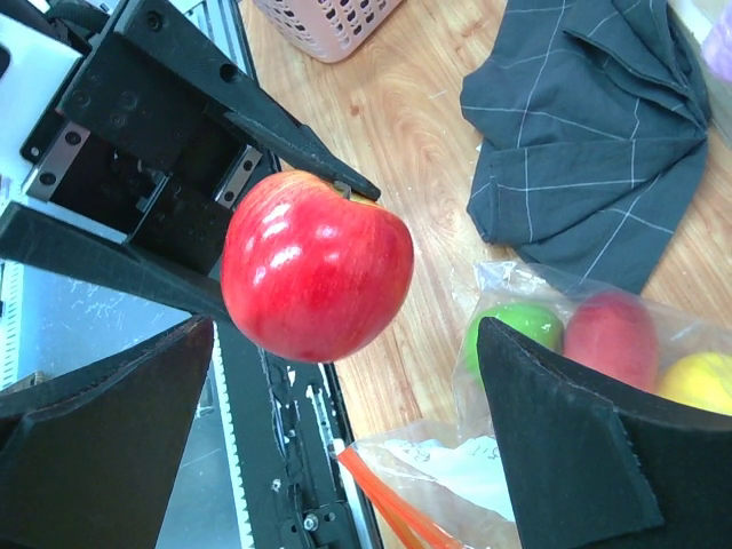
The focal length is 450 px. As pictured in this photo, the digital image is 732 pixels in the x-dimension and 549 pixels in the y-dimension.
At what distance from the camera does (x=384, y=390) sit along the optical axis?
0.42 meters

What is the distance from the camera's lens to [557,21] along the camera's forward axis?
1.542 feet

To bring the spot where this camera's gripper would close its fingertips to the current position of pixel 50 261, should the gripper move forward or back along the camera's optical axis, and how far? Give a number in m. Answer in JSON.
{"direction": "forward", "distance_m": 0.027}

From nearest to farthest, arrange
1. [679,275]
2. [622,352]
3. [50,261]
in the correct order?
1. [50,261]
2. [622,352]
3. [679,275]

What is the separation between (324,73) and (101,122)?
471 mm

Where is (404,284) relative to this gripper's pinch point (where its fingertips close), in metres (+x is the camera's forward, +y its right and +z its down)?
(0.016, 0.022, -0.015)

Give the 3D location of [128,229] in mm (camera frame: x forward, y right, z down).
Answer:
(215, -114, -20)

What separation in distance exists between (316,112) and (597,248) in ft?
1.24

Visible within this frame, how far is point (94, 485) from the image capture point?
0.280 feet

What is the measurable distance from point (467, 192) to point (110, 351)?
1.600ft

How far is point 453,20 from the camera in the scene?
1.785 ft

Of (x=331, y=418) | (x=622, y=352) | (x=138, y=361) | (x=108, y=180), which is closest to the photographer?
(x=138, y=361)

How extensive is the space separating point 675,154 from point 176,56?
0.39 metres

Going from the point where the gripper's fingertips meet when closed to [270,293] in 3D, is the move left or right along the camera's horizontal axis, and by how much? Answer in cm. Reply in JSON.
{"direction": "left", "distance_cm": 2.5}

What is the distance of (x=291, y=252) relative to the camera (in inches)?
5.86

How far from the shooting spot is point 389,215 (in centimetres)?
16.6

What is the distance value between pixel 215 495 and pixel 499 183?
42.0 centimetres

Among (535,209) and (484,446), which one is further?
(535,209)

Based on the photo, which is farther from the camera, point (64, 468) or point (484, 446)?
point (484, 446)

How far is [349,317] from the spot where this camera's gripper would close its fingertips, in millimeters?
8

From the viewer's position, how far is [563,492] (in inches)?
3.46

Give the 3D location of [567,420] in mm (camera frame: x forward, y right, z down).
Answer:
(86, 40, 29)

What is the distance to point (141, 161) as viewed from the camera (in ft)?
0.68

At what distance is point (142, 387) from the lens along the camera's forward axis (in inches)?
4.07

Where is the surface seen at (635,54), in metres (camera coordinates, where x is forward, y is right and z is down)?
(0.395, 0.244, -0.195)

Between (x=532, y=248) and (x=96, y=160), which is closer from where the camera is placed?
(x=96, y=160)

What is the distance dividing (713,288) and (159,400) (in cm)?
40.7
